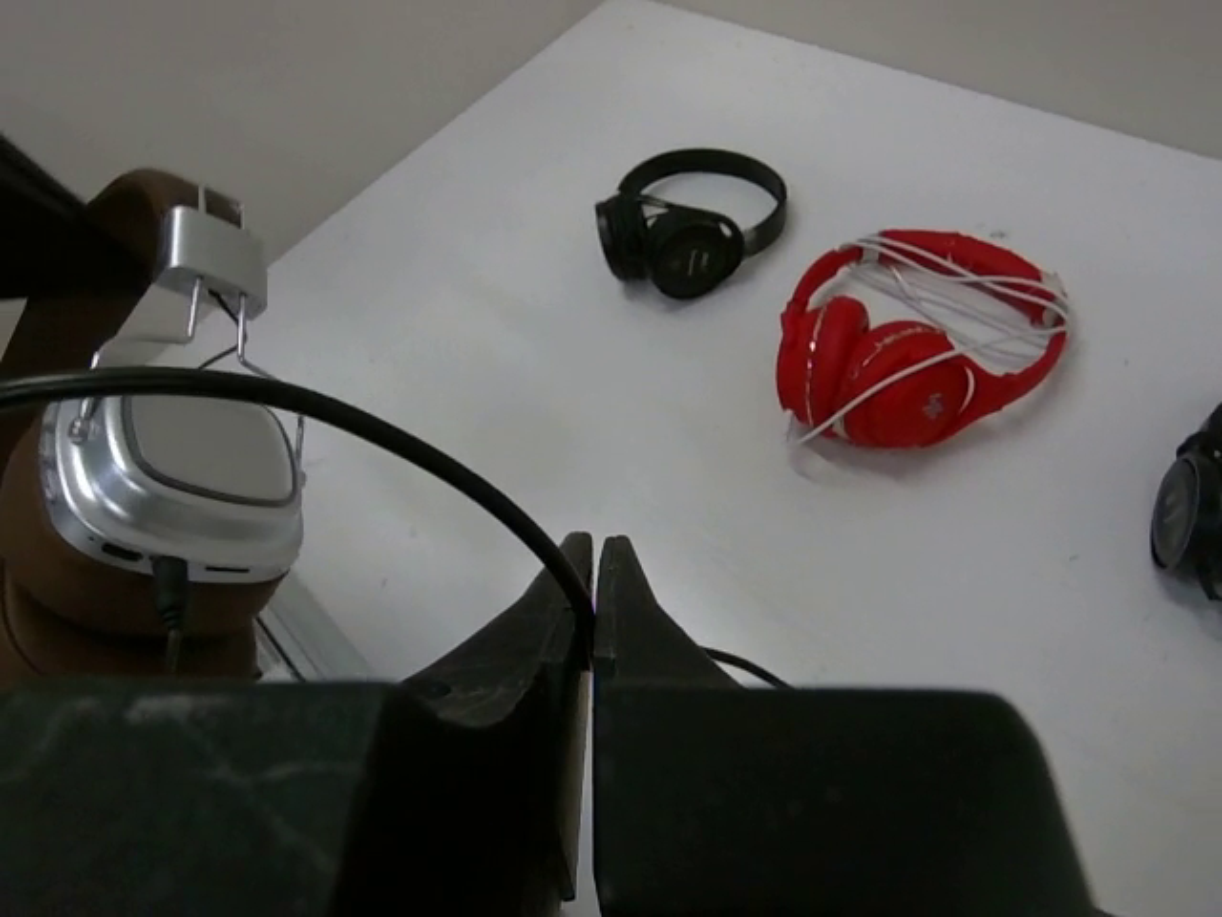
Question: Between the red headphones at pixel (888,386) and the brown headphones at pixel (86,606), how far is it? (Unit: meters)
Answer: 0.399 m

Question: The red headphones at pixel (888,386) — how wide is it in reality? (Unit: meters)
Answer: 0.185 m

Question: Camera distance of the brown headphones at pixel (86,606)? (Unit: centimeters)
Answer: 24.1 cm

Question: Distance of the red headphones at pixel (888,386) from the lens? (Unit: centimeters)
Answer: 44.5 cm

